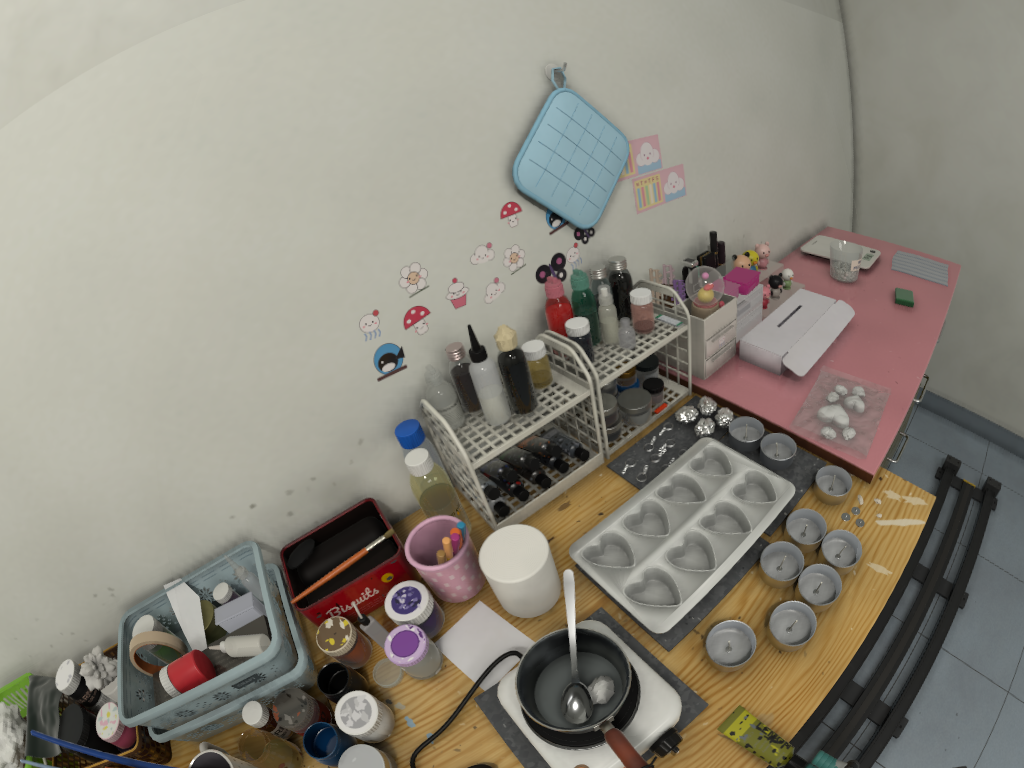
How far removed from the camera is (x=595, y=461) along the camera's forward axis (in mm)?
684

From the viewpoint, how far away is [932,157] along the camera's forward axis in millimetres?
961

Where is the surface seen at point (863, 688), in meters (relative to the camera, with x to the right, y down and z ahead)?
(0.914, 0.792, 0.749)

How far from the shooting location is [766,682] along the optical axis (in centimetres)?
36.4

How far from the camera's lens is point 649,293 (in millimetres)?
670

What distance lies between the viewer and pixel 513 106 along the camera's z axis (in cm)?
54.4

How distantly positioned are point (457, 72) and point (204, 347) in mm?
457

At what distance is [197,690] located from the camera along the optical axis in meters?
0.355

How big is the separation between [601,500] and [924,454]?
1.581 meters

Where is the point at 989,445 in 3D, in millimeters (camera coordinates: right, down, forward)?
(1950, 251, 1121)

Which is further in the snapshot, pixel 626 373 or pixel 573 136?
pixel 626 373

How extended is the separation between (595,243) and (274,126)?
1.667ft

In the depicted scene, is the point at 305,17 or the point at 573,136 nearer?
the point at 305,17

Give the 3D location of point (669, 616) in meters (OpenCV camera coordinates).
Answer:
(0.175, 0.258, 0.442)

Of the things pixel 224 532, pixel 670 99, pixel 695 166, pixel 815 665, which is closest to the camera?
pixel 815 665

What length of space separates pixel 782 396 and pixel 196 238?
868mm

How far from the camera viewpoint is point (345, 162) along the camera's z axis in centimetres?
46.3

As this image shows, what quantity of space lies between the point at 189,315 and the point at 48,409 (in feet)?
0.756

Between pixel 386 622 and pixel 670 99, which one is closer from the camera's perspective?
pixel 386 622

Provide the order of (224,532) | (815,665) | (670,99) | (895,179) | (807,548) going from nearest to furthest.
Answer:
(815,665), (807,548), (224,532), (670,99), (895,179)

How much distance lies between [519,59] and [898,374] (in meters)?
0.828

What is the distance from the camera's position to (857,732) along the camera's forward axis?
0.669 meters

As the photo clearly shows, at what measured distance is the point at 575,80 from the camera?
1.885 feet
